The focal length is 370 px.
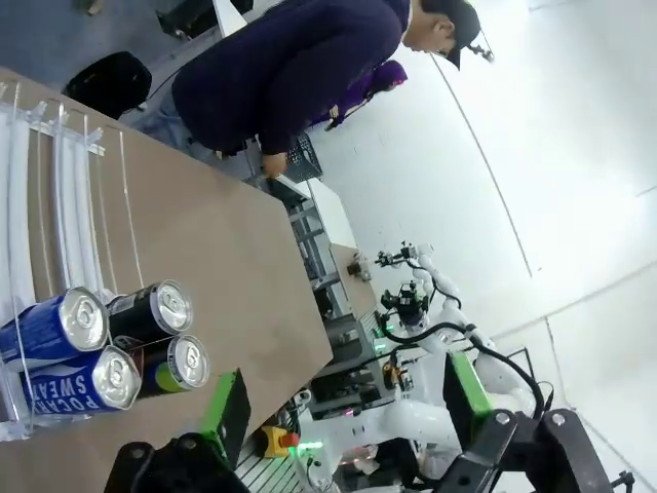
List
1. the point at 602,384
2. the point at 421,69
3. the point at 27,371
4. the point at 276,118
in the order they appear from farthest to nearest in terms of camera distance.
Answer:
the point at 421,69, the point at 602,384, the point at 276,118, the point at 27,371

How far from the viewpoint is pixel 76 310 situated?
9.22 inches

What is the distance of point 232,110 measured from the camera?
953 mm

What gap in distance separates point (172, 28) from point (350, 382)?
10.911 feet

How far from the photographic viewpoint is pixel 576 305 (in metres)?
3.519

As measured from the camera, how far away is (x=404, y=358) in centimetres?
314.0

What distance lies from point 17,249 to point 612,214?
477.5 centimetres

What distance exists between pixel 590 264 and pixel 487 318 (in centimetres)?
138.7

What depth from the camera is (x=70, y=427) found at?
303 mm

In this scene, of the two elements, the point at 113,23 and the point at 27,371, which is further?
the point at 113,23

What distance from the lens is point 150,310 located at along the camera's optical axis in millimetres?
327

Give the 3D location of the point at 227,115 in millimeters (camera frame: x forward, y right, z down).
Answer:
(963, -283, -381)

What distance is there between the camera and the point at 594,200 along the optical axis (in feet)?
11.494

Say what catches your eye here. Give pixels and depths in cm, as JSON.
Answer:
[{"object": "cans", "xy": [153, 311], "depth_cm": 32.7}]

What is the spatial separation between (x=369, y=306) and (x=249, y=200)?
7.246ft

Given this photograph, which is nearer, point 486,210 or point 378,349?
point 378,349

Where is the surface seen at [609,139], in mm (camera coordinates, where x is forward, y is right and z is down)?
(3437, 3363, -1363)

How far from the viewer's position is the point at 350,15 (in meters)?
0.795
